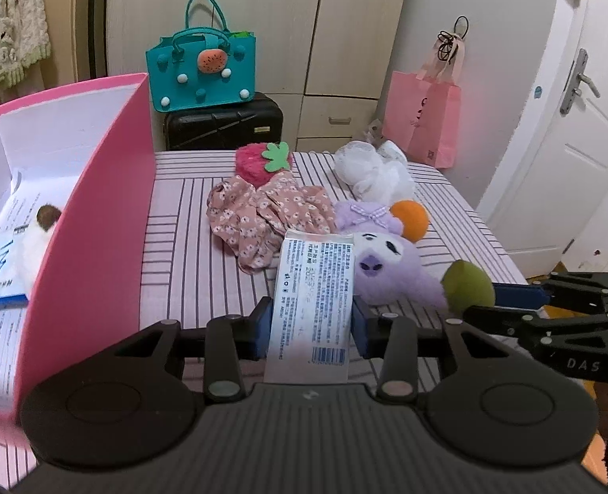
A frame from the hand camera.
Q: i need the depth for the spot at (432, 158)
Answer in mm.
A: About 799 millimeters from the camera.
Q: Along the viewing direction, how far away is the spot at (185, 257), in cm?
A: Approximately 21.7 centimeters.
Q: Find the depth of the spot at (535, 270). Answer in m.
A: Somewhere near 1.171 meters.
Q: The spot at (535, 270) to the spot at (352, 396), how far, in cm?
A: My estimate is 162.4 centimeters.
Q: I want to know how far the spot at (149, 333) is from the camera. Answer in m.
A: The depth is 0.084 meters.
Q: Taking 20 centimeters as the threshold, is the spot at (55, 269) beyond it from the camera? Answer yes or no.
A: No.
